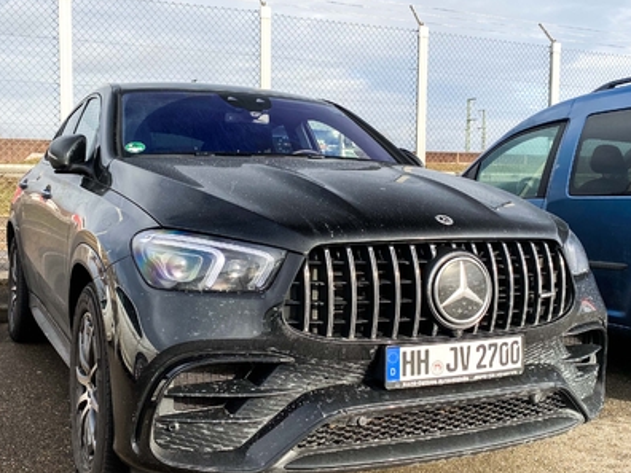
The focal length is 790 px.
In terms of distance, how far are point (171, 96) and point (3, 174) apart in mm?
4600

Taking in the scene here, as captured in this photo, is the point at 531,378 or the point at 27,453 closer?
the point at 531,378

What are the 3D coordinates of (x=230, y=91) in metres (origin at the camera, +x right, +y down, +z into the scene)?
(-0.45, -0.76, 4.17)

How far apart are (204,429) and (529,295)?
1.19 meters

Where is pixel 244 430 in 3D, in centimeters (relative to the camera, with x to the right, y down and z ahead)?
(-21, 57, 233)

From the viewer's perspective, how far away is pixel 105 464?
2563 mm

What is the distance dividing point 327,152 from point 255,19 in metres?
5.14

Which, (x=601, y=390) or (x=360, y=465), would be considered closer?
(x=360, y=465)

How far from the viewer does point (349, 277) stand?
7.98 ft

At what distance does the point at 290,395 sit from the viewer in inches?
92.9

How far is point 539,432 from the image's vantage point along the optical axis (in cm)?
268

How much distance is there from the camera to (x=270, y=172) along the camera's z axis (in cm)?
309

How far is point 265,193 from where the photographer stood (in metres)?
2.75

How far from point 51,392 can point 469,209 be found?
2452 millimetres

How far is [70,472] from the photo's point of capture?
3036mm

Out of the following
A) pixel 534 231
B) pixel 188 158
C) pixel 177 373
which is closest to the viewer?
pixel 177 373

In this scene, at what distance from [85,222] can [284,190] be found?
849mm

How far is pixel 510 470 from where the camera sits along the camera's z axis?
122 inches

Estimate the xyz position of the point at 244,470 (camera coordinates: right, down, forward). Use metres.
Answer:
(-0.21, 0.68, 2.32)

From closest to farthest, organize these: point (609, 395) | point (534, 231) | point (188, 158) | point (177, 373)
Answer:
point (177, 373), point (534, 231), point (188, 158), point (609, 395)

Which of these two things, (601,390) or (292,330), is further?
(601,390)

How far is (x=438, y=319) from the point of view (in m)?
2.49

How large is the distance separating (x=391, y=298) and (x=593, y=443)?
60.9 inches
